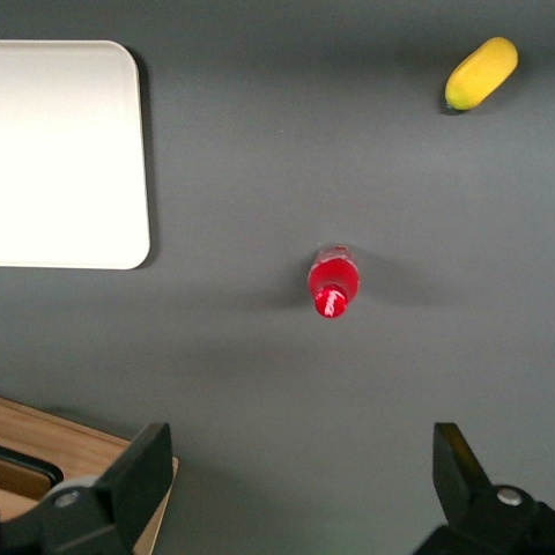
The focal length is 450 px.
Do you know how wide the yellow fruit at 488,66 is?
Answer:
4.5 cm wide.
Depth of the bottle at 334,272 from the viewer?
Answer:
41.5 cm from the camera.
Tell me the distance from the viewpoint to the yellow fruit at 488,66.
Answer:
The camera is 45.5 cm from the yellow fruit at 488,66.
